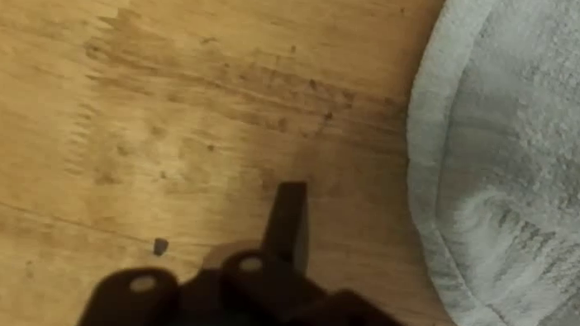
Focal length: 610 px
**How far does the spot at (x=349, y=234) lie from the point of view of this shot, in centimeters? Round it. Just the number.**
21

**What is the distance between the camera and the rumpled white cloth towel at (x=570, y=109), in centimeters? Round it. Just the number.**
18

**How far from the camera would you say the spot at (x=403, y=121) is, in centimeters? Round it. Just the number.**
20

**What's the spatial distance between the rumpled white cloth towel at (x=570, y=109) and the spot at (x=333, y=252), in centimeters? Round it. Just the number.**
9

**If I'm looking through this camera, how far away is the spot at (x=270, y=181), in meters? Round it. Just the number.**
0.20

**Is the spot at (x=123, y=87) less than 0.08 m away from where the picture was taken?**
No

